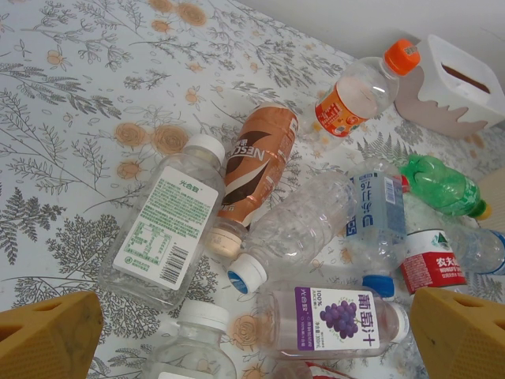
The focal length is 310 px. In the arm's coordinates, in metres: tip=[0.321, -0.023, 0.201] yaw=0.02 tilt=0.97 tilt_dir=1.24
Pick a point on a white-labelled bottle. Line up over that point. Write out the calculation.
White-labelled bottle: pixel (150, 264)
Where the gripper would land: (152, 326)
Offset right in the image ≈ -0.013 m
Offset up in the image ≈ 0.041 m
Image right, in the arm's axes = (cos(yaw), sin(yaw)) = (cos(0.02), sin(0.02)) = (1.000, 0.020)
Image up, in the arm's axes = (-sin(yaw), cos(yaw)) = (-0.020, 1.000)
Move = offset right × image right + offset up × image up = -0.013 × (1.000, 0.020) + 0.041 × (-0.020, 1.000) = (-0.014, 0.041) m
Target = tip + move = (0.321, -0.023) + (-0.014, 0.041) = (0.307, 0.018) m
Distance to move = √((-0.014)² + 0.041²) = 0.043 m
Already lined up (within 0.02 m)? 0.043 ≥ 0.02, so no
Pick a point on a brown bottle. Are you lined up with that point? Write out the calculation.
Brown bottle: pixel (260, 154)
Where the gripper would land: (152, 326)
Offset right in the image ≈ 0.076 m
Offset up in the image ≈ 0.152 m
Image right, in the arm's axes = (cos(yaw), sin(yaw)) = (cos(0.02), sin(0.02)) = (1.000, 0.020)
Image up, in the arm's axes = (-sin(yaw), cos(yaw)) = (-0.020, 1.000)
Move = offset right × image right + offset up × image up = 0.076 × (1.000, 0.020) + 0.152 × (-0.020, 1.000) = (0.073, 0.154) m
Target = tip + move = (0.321, -0.023) + (0.073, 0.154) = (0.394, 0.131) m
Distance to move = √(0.073² + 0.154²) = 0.170 m
Lined up (within 0.02 m)? 0.170 ≥ 0.02, so no
